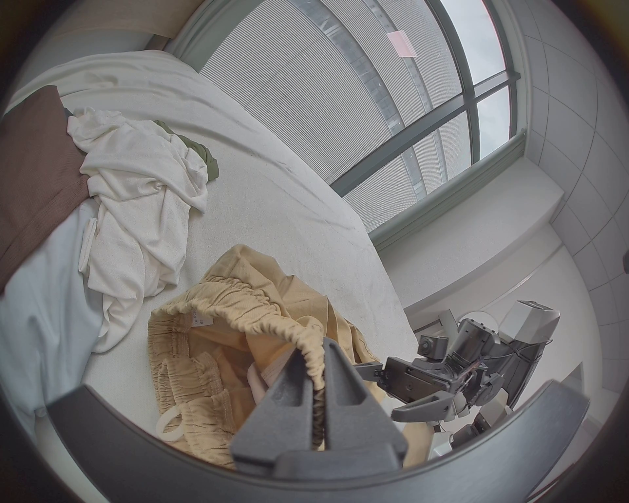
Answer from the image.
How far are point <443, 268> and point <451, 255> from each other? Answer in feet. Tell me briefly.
I get 0.6 feet.

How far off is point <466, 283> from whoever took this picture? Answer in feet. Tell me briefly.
That's 5.5 feet.

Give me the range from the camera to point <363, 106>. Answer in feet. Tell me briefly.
3.2 feet, roughly.

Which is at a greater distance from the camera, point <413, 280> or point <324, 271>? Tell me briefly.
Point <413, 280>, I'd say.

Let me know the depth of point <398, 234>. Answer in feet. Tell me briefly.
6.1 feet, roughly.

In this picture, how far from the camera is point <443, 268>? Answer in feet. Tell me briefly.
Maybe 5.3 feet.

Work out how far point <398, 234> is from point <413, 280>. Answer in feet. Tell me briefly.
Best guess: 1.8 feet.

